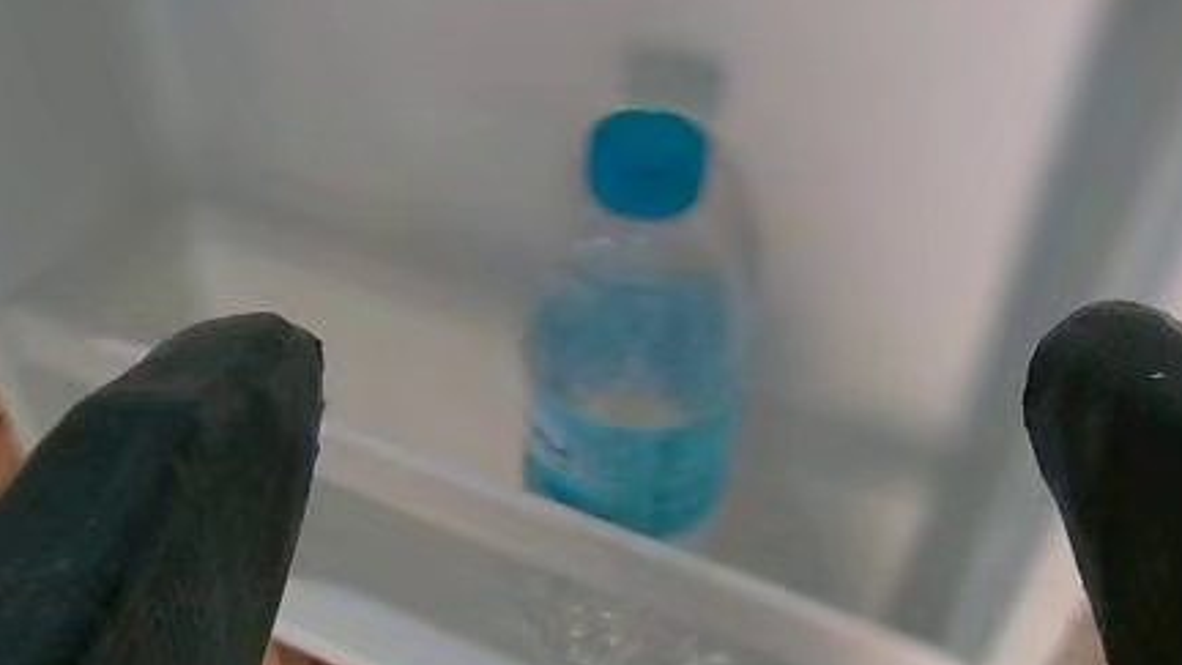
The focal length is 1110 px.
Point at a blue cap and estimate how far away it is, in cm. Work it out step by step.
Location: (644, 151)
Edge pixels: (590, 159), (704, 171)
Size in the image = √((704 - 590)² + (171 - 159)²) = 115 px
True size ≈ 2.8 cm
Depth = focal length · true size / size in the image = 1110 · 2.8 / 115 = 27.0 cm
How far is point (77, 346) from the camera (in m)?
0.368
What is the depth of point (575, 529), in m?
0.308
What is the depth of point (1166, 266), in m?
0.217
